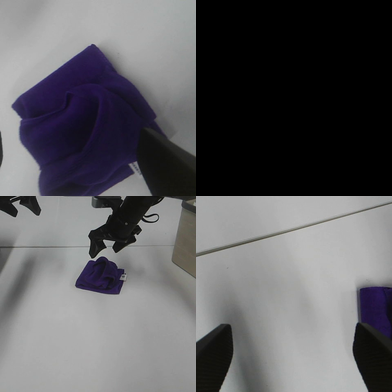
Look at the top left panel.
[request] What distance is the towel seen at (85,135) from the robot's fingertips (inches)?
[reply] 3.2 in.
